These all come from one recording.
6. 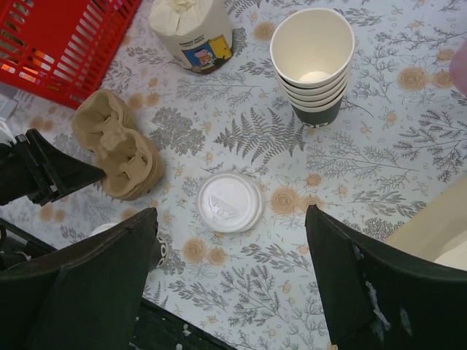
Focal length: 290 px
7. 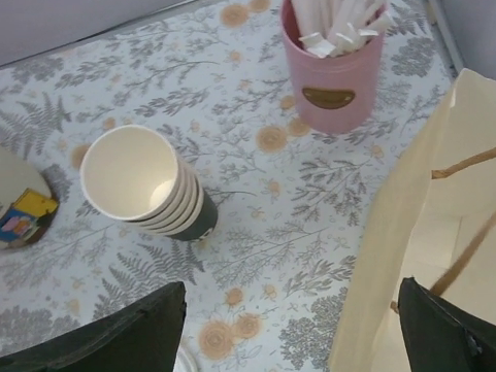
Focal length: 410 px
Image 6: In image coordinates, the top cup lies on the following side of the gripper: right.
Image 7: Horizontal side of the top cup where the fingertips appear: right
